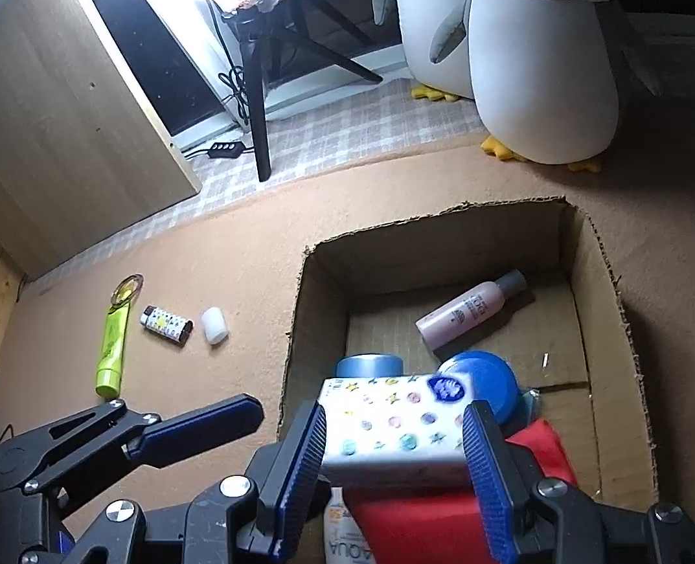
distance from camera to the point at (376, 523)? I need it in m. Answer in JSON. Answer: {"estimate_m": 0.150}
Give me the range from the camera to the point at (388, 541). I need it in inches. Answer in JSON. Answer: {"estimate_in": 5.6}
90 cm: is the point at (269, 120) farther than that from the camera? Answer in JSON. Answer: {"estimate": false}
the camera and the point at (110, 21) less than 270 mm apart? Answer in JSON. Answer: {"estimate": false}
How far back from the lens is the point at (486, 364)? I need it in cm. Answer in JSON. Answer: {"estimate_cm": 20.8}
